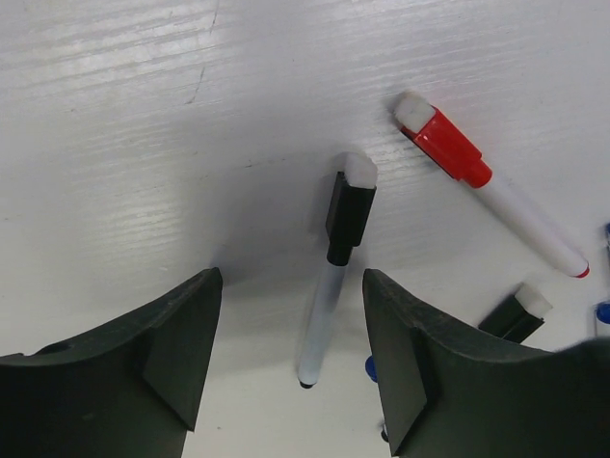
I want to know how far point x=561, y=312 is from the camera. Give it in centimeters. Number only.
17.4
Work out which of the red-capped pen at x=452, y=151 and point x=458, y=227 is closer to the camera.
red-capped pen at x=452, y=151
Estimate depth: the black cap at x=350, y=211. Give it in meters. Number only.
0.126
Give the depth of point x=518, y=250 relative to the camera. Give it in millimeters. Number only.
154
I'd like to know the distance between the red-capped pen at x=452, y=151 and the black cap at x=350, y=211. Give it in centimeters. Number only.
3.7
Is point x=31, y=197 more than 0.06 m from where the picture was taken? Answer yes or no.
yes
